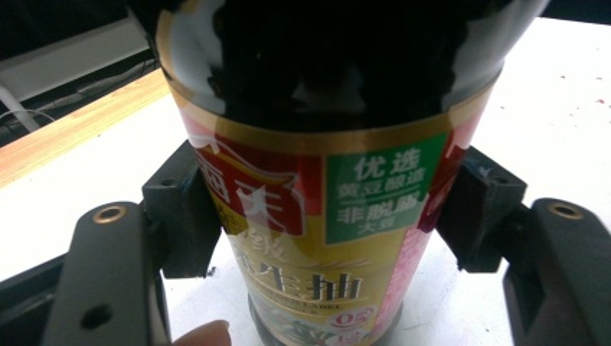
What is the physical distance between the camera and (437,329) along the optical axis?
0.464ft

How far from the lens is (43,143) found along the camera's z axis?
29.2 centimetres

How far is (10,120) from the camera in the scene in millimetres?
1208

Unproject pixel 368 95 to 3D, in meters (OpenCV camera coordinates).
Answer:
(0.008, -0.010, 0.039)

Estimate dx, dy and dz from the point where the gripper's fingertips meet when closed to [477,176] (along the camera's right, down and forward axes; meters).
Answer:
(0.037, 0.005, -0.031)

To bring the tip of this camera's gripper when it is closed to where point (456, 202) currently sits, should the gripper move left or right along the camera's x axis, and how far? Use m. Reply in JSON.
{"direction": "right", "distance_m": 0.036}

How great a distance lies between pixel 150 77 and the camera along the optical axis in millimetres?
374

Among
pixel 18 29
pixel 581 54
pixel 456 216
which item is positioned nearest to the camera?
pixel 456 216

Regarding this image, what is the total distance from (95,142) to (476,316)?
0.29 metres

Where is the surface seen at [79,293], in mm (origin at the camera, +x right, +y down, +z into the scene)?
(-34, 18, 47)

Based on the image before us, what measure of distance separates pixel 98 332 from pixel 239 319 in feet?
0.39

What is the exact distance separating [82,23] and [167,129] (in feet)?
5.28

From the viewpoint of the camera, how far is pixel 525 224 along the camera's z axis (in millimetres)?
73

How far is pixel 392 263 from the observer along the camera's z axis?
0.215ft

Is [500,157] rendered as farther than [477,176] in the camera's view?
Yes

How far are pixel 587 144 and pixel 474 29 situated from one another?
9.91 inches

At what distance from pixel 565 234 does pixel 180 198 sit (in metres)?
0.08

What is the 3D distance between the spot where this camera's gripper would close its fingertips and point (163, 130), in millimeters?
203

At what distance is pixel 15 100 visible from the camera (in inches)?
46.65

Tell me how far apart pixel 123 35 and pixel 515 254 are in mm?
1759

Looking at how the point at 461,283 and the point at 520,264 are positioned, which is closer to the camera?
the point at 520,264

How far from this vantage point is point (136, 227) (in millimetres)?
61

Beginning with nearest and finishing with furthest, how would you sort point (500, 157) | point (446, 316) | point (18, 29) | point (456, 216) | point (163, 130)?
point (456, 216) → point (446, 316) → point (500, 157) → point (163, 130) → point (18, 29)

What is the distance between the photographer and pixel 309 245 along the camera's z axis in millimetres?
58

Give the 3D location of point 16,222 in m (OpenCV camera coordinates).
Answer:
(-0.189, 0.032, 0.203)

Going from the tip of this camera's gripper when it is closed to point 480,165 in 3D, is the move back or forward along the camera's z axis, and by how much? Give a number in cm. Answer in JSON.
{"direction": "back", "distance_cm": 2.7}
